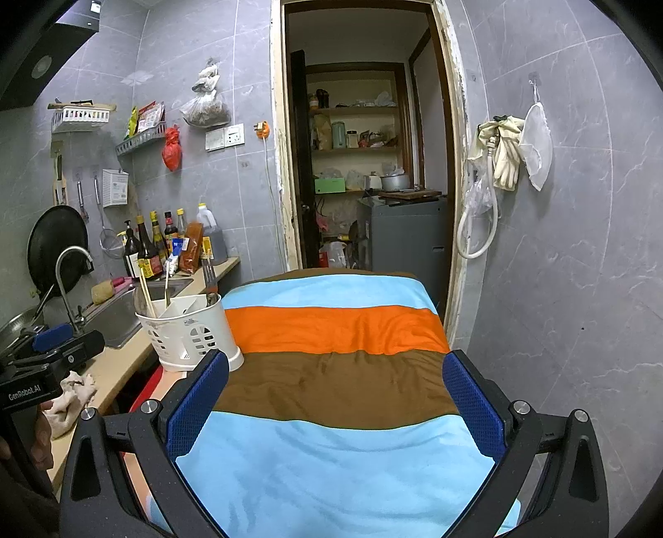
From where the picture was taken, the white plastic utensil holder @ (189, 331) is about 36 centimeters away.
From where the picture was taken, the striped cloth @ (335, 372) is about 39 centimeters away.
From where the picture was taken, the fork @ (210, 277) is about 37 centimeters away.
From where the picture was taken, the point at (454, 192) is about 95 centimeters away.
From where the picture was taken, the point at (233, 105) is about 78 centimeters away.
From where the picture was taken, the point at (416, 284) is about 67 centimeters away.
